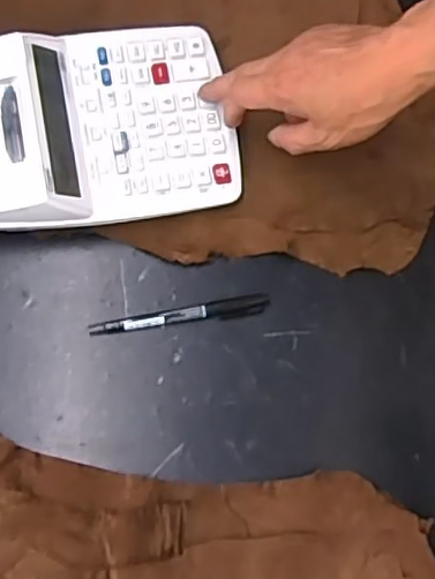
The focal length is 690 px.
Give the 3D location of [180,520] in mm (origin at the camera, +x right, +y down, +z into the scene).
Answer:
(-27, 170, 504)

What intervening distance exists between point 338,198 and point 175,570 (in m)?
0.315

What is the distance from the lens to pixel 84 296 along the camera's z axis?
0.546 meters

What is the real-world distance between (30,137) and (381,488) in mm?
374

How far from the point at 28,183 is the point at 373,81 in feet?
0.820

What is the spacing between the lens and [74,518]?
49.3 centimetres

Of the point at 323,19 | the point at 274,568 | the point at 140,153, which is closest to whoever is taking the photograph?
the point at 274,568

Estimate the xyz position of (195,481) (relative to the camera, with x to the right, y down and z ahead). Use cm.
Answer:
(-1.7, 14.4, 51.6)

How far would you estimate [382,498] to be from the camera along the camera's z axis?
0.520 meters

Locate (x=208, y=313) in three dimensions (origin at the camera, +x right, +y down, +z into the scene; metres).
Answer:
(-0.008, 0.019, 0.543)

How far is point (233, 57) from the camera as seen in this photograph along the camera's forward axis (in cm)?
61.1

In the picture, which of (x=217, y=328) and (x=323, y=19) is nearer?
(x=217, y=328)

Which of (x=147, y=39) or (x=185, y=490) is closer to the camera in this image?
(x=185, y=490)

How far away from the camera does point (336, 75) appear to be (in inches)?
18.33

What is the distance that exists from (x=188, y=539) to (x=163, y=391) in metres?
0.111

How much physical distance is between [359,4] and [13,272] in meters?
0.383

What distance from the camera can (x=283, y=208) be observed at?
565 millimetres

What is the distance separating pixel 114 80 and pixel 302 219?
188mm

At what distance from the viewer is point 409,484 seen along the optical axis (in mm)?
528

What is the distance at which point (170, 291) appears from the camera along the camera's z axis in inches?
21.88

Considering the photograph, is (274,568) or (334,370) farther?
(334,370)

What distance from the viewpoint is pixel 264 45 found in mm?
621

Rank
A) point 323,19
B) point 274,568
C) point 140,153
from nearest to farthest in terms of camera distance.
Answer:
1. point 274,568
2. point 140,153
3. point 323,19
